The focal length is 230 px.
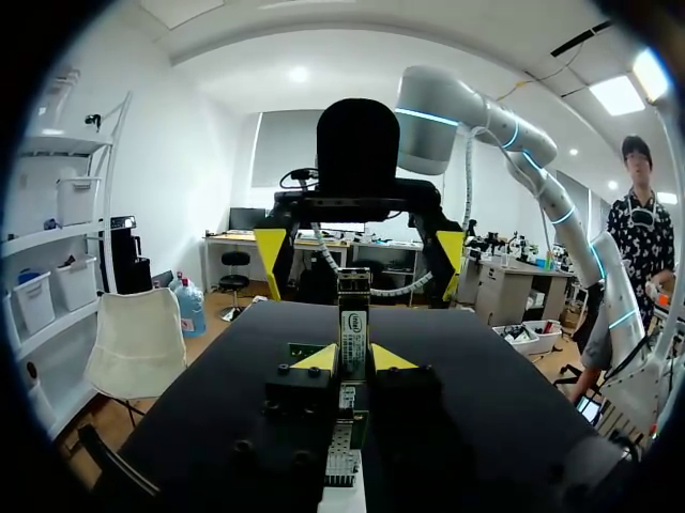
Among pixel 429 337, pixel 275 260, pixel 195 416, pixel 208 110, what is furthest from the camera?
pixel 208 110

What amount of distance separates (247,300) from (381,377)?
269.8 centimetres

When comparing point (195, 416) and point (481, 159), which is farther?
point (481, 159)

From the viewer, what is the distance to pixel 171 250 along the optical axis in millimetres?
1785

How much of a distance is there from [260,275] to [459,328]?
116.49 inches

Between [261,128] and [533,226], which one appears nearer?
[533,226]

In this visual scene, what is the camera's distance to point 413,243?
2.715 meters

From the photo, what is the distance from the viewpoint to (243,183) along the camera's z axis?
289.7cm

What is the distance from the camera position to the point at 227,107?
220.2 cm

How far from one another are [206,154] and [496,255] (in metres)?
3.469

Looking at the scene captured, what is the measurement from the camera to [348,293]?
0.106 m

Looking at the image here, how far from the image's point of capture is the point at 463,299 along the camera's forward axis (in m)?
2.444

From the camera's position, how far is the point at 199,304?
5.061 feet

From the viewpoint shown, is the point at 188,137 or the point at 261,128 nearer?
the point at 188,137

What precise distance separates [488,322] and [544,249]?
1.599 m

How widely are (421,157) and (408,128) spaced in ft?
0.151

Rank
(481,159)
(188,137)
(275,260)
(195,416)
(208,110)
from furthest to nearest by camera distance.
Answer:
(481,159) > (208,110) > (188,137) > (195,416) > (275,260)

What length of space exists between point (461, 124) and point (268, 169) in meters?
3.164

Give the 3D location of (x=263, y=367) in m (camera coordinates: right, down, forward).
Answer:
(-0.156, 0.186, 0.342)

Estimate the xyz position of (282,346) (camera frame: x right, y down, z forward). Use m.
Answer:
(-0.143, 0.172, 0.416)

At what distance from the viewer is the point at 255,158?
2.842m

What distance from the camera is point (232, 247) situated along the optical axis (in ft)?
9.093

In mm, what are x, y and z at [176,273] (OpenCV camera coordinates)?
(-1899, 124, 1871)
